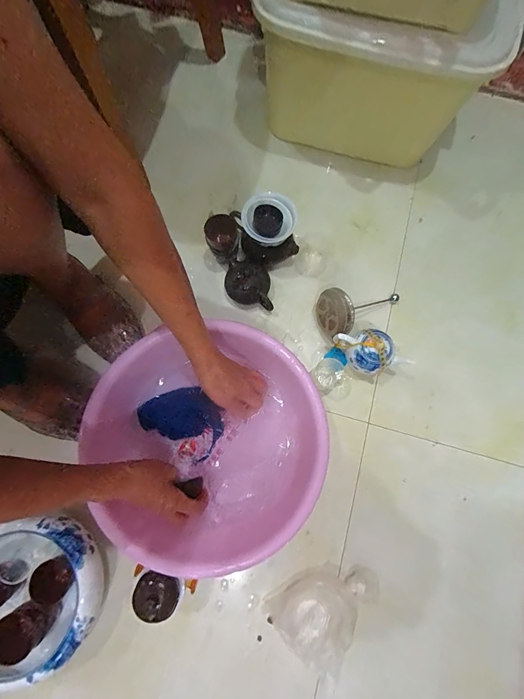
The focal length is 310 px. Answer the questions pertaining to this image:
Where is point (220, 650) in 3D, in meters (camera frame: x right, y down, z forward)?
(-0.062, 0.452, 0.471)

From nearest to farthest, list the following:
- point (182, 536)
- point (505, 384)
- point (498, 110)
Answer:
point (182, 536) → point (505, 384) → point (498, 110)

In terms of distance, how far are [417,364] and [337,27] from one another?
52.4 centimetres

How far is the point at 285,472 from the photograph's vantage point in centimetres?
49.0

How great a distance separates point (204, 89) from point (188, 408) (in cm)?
67.4

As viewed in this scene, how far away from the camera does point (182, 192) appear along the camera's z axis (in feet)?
2.40

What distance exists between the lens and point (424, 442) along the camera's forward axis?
0.54 meters

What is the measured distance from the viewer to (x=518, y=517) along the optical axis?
1.679 feet

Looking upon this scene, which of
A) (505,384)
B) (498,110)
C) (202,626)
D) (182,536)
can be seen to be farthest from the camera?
(498,110)

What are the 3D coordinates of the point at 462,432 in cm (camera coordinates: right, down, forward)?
(34.8, 14.4, 54.5)

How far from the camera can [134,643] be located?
18.30 inches

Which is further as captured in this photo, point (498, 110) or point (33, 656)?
point (498, 110)

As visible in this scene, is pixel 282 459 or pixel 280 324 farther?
pixel 280 324

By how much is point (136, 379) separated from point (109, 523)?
0.20 m

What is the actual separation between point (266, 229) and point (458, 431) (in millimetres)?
482

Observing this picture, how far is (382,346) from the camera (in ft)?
1.59

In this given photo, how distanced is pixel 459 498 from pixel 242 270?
529 millimetres

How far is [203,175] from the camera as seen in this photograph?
70.9 centimetres

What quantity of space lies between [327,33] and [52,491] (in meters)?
0.69

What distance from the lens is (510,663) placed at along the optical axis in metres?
0.47

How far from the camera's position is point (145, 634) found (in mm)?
467

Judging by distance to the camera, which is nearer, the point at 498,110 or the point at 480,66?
the point at 480,66

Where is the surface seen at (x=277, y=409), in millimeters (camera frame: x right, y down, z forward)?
(26, 100, 521)
